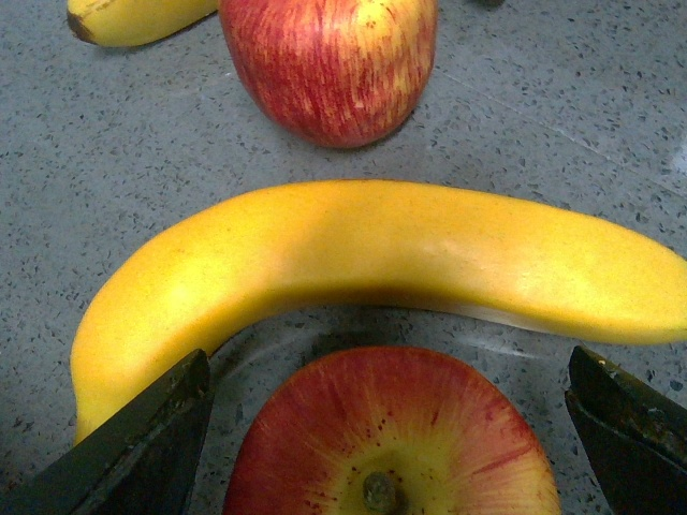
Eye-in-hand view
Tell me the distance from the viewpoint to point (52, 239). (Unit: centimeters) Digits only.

16.6

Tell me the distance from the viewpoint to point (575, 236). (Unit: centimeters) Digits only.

11.6

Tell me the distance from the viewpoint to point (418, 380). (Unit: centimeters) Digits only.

8.3

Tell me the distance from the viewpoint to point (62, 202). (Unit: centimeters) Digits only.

17.3

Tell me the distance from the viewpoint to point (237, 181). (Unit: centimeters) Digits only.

16.9

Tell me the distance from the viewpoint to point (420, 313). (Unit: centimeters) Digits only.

14.2

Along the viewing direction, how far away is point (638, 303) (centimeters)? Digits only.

11.0

